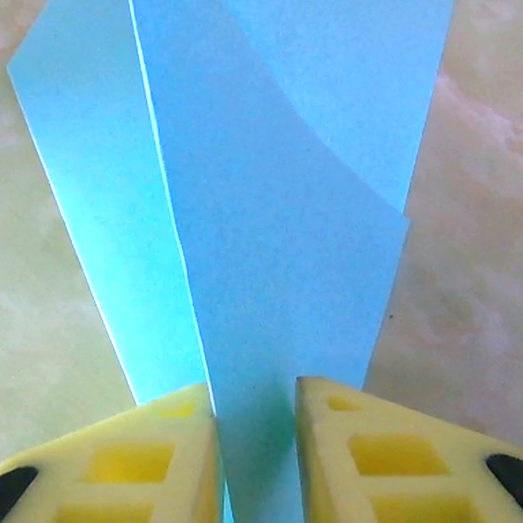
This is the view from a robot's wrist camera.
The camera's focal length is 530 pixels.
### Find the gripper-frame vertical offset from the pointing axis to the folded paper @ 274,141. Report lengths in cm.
up: 3.8

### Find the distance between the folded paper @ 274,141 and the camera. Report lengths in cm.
10.4

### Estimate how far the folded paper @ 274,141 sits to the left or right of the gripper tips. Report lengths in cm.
right: 0.3

